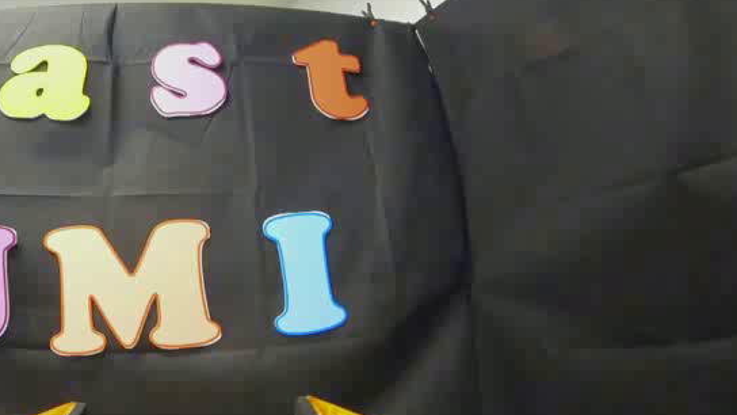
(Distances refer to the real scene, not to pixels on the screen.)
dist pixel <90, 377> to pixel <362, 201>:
29.8 inches
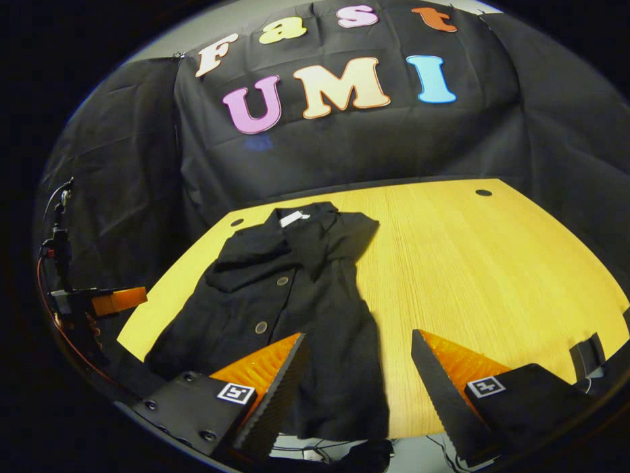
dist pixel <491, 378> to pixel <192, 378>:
5.2 inches
